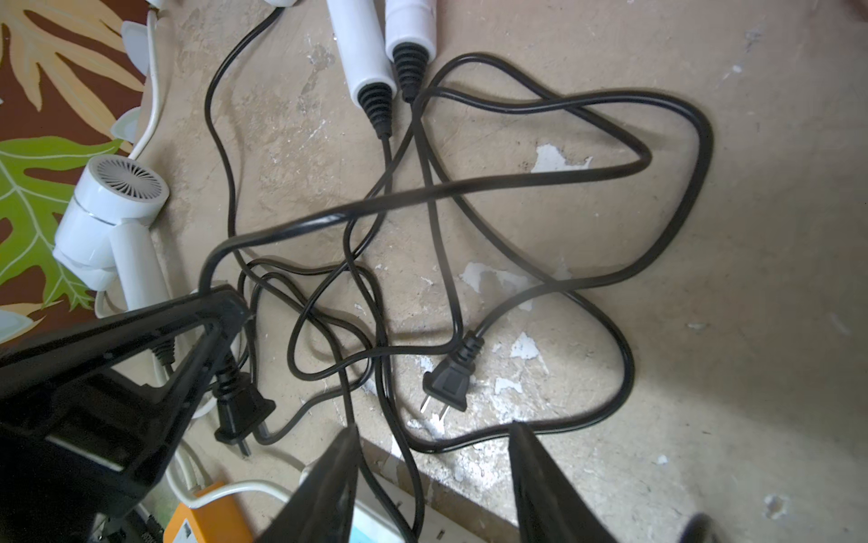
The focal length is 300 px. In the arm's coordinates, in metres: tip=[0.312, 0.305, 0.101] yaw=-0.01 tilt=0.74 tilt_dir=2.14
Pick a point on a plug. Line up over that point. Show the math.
Plug: pixel (447, 381)
Going straight down, the gripper lands at: (503, 386)
Gap right in the picture ≈ -0.030 m
Gap up in the picture ≈ 0.002 m
Picture right, in the arm's axes = (cos(yaw), sin(yaw)) = (cos(-0.01), sin(-0.01)) = (1.000, -0.010)
Picture up, in the arm's axes = (-sin(yaw), cos(yaw)) = (0.010, 1.000)
Move = gap right × picture right + gap up × picture up = -0.030 × (1.000, -0.010) + 0.002 × (0.010, 1.000) = (-0.030, 0.002) m
Target = tip + move = (0.312, 0.305) + (-0.030, 0.002) = (0.282, 0.307) m
Distance to move = √((-0.030)² + 0.002²) = 0.030 m
Already lined up (within 0.02 m)? 0.030 ≥ 0.02, so no
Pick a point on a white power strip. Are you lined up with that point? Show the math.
White power strip: pixel (369, 510)
Going straight down, the gripper lands at: (503, 386)
Gap right in the picture ≈ -0.072 m
Gap up in the picture ≈ -0.066 m
Picture right, in the arm's axes = (cos(yaw), sin(yaw)) = (cos(-0.01), sin(-0.01)) = (1.000, -0.010)
Picture up, in the arm's axes = (-sin(yaw), cos(yaw)) = (0.010, 1.000)
Move = gap right × picture right + gap up × picture up = -0.072 × (1.000, -0.010) + (-0.066) × (0.010, 1.000) = (-0.073, -0.065) m
Target = tip + move = (0.312, 0.305) + (-0.073, -0.065) = (0.239, 0.240) m
Distance to move = √((-0.073)² + (-0.065)²) = 0.098 m
Lined up (within 0.02 m)? 0.098 ≥ 0.02, so no
